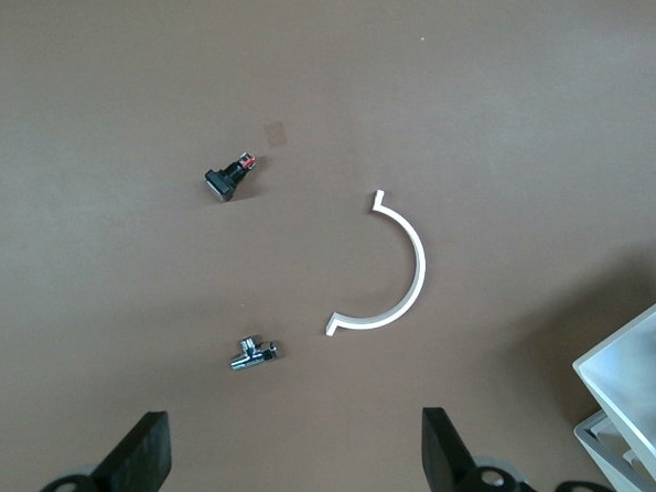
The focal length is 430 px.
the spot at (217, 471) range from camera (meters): 0.579
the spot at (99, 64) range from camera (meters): 0.541
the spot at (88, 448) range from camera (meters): 0.577
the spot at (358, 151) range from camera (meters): 0.544
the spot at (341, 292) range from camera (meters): 0.557
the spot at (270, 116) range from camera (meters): 0.543
